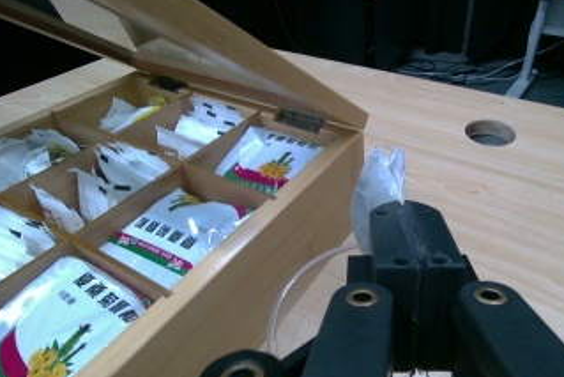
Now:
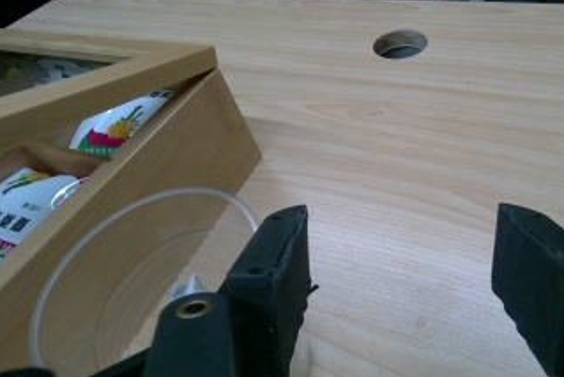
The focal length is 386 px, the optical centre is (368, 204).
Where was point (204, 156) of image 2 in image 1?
[333, 206]
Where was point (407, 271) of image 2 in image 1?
hidden
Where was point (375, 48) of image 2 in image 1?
[466, 132]
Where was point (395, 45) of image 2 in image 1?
[480, 131]
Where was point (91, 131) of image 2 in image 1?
[236, 165]
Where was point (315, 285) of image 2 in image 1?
hidden
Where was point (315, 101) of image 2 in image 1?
[413, 171]
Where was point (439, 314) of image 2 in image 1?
out of view
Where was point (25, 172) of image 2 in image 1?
[181, 193]
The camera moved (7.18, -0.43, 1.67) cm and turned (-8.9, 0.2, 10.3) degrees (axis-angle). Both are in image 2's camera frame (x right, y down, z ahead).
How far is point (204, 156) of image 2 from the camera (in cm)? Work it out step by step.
In image 1: (333, 206)
Lens distortion: small
Corrected for the turn = (333, 206) rotated by (8.9, -0.2, -10.3) degrees = (327, 152)
Parallax in x = 327 - 204 = 123 px
Pixels from centre = 327 - 368 = -41 px
Depth = (focal length * move right - pixels from centre * move ahead) / parallax = (386 * 7.18 - (-41) * 1.67) / 123 = (2771.48 - (-68.47)) / 123 = 2839.95 / 123 = 23.1 cm
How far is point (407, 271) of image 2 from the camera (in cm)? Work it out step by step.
In image 1: hidden, so can't triangulate
Depth: about 20.9 cm
